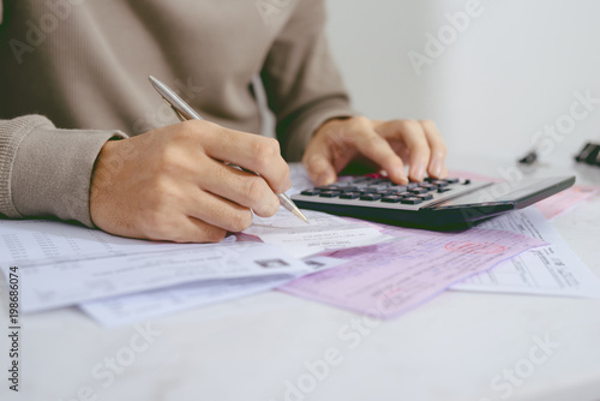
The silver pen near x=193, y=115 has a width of 0.011 metres.
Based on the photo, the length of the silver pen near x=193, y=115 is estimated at 0.139 metres.
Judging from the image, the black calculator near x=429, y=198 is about 0.190 metres long.
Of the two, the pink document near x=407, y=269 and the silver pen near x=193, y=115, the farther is the silver pen.
